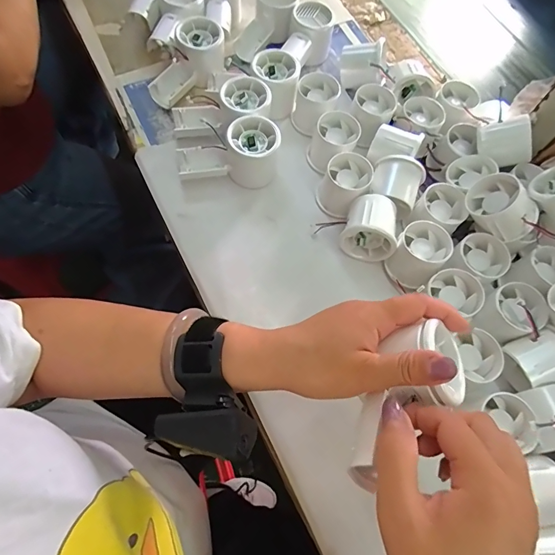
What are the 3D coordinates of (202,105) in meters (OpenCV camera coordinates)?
(-0.090, -0.206, 0.460)

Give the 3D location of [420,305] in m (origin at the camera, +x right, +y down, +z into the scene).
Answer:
(0.098, 0.019, 0.263)

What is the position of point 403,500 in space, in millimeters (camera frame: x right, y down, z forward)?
(64, 112, 194)

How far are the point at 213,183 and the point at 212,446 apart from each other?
0.298m

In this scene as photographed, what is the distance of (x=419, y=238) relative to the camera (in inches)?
15.84

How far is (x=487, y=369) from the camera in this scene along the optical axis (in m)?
0.358

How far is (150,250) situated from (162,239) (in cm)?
3.5

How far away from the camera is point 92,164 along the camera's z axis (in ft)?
2.158

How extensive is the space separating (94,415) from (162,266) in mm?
425

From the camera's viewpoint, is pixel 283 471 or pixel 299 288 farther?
pixel 299 288

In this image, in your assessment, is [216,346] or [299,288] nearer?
[216,346]

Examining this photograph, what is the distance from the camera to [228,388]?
26.6cm

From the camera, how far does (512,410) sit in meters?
0.349

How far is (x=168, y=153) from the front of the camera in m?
0.464

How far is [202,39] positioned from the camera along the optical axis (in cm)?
47.4

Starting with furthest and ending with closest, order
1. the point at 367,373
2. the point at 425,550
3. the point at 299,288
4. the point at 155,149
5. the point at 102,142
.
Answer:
the point at 102,142 → the point at 155,149 → the point at 299,288 → the point at 367,373 → the point at 425,550

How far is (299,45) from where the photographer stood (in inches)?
19.76

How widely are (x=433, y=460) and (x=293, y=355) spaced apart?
109mm

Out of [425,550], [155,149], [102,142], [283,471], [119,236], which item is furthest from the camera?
[102,142]

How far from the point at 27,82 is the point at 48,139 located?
164mm

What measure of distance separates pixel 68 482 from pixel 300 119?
0.444 meters

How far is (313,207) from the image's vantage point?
0.445 meters

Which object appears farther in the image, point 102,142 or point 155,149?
point 102,142
